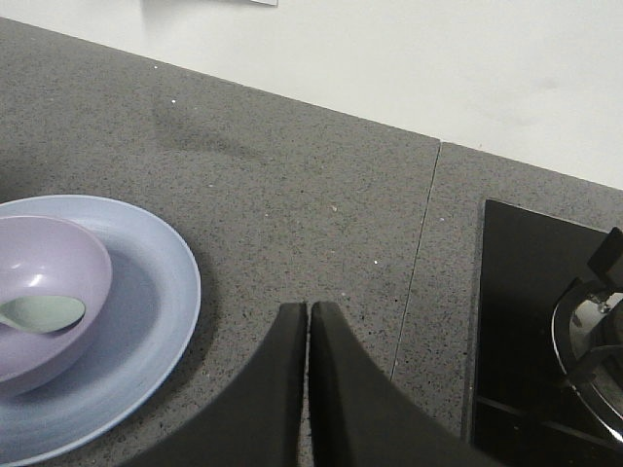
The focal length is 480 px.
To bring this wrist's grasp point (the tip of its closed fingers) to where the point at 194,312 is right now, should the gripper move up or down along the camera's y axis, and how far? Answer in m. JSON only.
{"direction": "down", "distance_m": 0.036}

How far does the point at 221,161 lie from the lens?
0.51m

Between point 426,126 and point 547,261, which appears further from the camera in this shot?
point 426,126

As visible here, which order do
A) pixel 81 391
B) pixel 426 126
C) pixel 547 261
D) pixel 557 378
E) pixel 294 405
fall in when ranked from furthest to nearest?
pixel 426 126 → pixel 547 261 → pixel 557 378 → pixel 81 391 → pixel 294 405

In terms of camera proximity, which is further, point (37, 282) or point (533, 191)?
point (533, 191)

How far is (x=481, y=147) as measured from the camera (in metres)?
0.59

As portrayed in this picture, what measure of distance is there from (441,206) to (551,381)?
0.662ft

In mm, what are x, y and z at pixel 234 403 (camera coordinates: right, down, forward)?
(-12, 28, 74)

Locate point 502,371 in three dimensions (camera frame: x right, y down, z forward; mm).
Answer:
(141, 114, 363)

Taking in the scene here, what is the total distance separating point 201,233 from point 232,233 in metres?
0.03

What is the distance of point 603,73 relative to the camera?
50.5 centimetres

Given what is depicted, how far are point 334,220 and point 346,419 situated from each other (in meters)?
0.40

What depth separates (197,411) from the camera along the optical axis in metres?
0.32

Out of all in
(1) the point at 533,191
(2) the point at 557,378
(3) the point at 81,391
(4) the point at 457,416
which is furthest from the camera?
(1) the point at 533,191

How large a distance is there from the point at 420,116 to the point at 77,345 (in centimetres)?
45.4

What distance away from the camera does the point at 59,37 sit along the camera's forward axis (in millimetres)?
671

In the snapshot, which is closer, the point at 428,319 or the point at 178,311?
the point at 178,311

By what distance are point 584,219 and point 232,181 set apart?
374 millimetres

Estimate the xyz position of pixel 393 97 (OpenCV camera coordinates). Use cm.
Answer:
(9.8, -14.7, 58.9)

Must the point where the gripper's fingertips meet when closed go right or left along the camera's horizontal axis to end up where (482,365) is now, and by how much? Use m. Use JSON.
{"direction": "right", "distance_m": 0.126}

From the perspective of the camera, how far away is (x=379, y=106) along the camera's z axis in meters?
0.60

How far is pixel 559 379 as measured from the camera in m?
0.36

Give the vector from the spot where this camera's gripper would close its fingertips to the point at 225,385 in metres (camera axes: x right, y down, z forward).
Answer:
(-0.060, 0.084, 0.209)

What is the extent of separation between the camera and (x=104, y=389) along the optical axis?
31.1 cm

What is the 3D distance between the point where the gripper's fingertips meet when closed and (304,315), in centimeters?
1.4

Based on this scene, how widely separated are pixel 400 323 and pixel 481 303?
0.08 meters

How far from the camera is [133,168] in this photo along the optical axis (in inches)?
19.15
